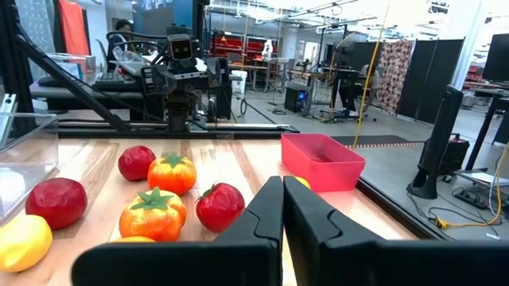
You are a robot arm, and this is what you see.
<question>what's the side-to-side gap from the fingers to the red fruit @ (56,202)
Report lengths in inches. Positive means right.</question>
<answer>-11</answer>
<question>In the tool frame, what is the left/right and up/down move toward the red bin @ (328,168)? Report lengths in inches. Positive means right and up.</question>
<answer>(5, -6)</answer>
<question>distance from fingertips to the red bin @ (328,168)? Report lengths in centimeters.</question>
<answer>40</answer>
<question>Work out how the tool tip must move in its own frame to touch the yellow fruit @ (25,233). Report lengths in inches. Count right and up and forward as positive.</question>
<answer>(-10, -5, 5)</answer>
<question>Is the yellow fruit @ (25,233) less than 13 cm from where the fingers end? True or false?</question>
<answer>False.</answer>
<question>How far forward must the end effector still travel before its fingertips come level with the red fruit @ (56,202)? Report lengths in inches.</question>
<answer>7</answer>
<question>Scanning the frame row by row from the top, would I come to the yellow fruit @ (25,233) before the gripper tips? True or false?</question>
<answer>False.</answer>
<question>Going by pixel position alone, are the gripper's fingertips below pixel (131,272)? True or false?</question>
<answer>False.</answer>
